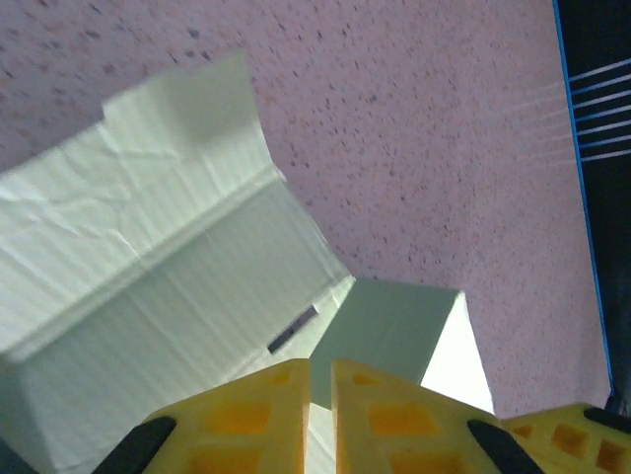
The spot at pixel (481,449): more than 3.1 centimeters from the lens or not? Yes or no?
yes

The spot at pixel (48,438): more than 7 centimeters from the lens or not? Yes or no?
yes

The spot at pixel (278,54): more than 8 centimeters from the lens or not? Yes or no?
yes

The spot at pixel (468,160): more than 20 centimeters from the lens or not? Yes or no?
yes

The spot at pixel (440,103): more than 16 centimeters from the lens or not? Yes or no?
yes

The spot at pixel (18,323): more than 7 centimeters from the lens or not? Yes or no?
yes

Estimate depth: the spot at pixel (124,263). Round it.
12 centimeters

